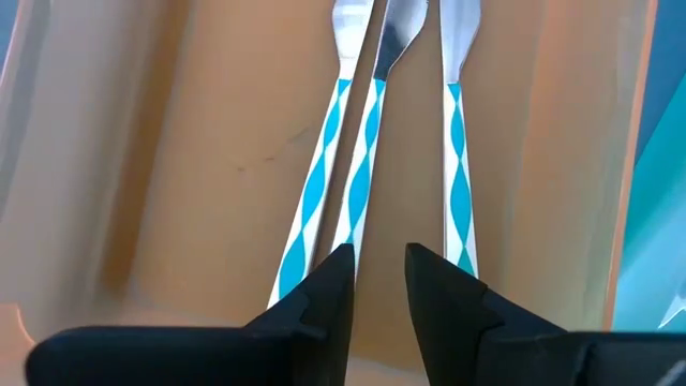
Q: Cropping in from just one edge, from which edge, bottom or top, would the like knife at x=461, y=248 survive longer than the white-and-teal patterned handle at x=360, y=180?
A: Top
Q: If you swept your eyes up from the bottom edge of the picture, which of the white-and-teal patterned handle at x=360, y=180 or the like knife at x=461, y=248 would you come to first?
A: The like knife
